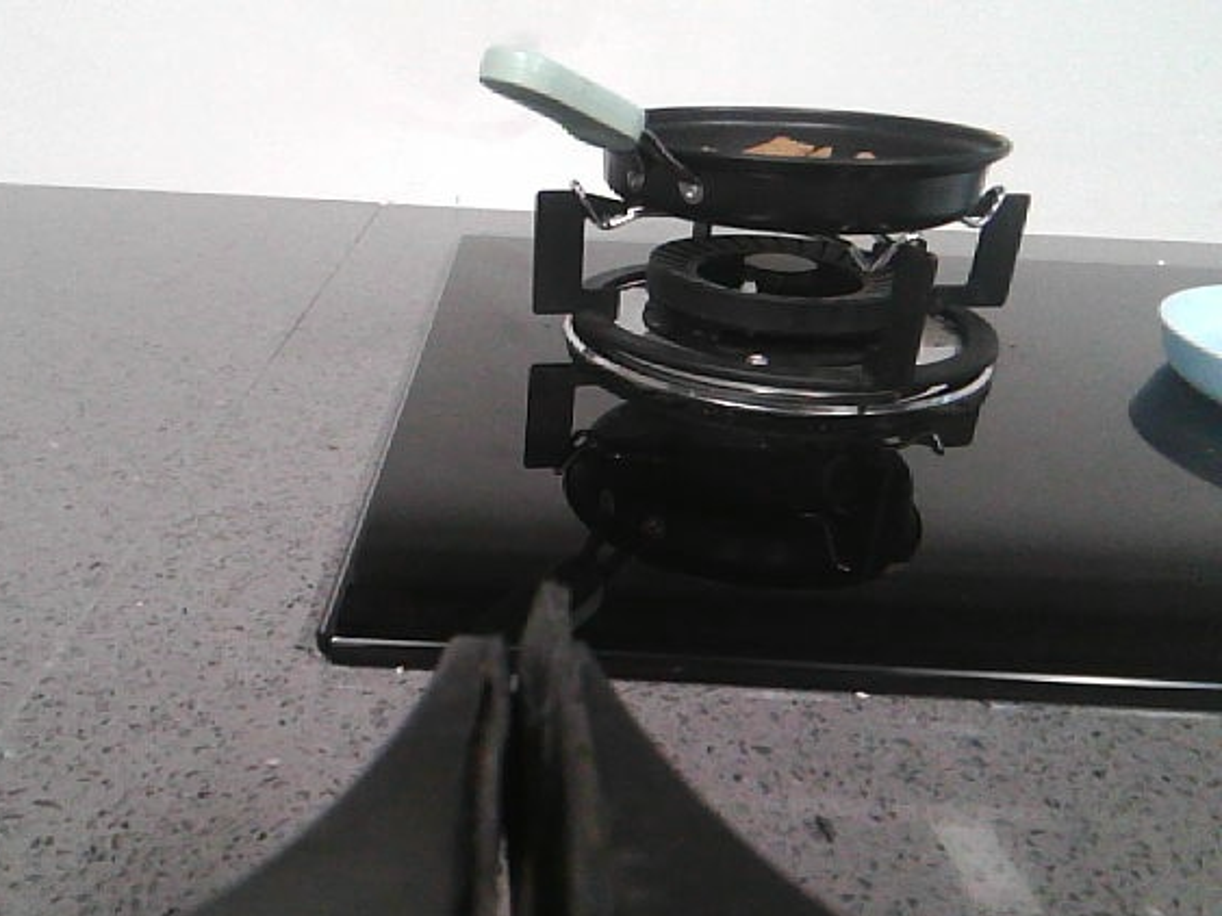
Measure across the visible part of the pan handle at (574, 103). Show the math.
Actual span ≈ 5.8 cm
Edges: (485, 56), (639, 138)
Apparent span = √((639 - 485)² + (138 - 56)²) = 174 px
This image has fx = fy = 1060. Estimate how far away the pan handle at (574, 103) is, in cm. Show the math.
Depth = focal length · actual span / apparent span = 1060 · 5.8 / 174 = 35.3 cm
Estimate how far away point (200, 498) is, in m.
0.322
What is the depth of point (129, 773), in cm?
21.5
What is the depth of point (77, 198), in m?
0.679
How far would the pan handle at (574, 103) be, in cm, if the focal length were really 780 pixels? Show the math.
Depth = focal length · actual span / apparent span = 780 · 5.8 / 174 = 26.0 cm
